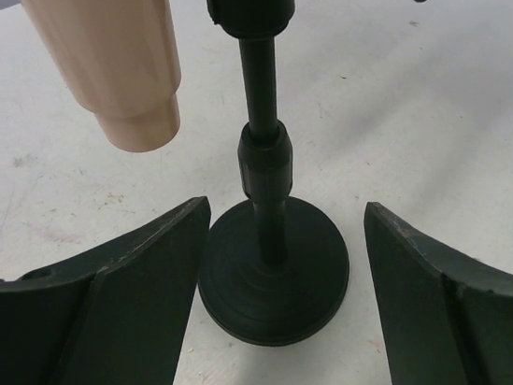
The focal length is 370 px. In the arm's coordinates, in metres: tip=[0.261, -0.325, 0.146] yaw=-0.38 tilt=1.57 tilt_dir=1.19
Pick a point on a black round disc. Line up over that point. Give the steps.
Black round disc: at (266, 306)
Spot straight below the gripper: (283, 306)
Offset right in the picture ≈ -0.011 m
Offset up in the picture ≈ 0.001 m
Picture right, in the arm's axes = (cos(yaw), sin(yaw)) = (cos(-0.38), sin(-0.38)) = (0.929, -0.371)
Picture up, in the arm's axes = (-sin(yaw), cos(yaw)) = (0.371, 0.929)
Move = offset right × picture right + offset up × picture up = -0.011 × (0.929, -0.371) + 0.001 × (0.371, 0.929) = (-0.010, 0.005) m
Goal = tip + move = (0.261, -0.325) + (-0.010, 0.005) = (0.251, -0.320) m
Distance to move = √((-0.010)² + 0.005²) = 0.011 m
Lined up already (within 0.02 m)? 0.011 < 0.02, so yes
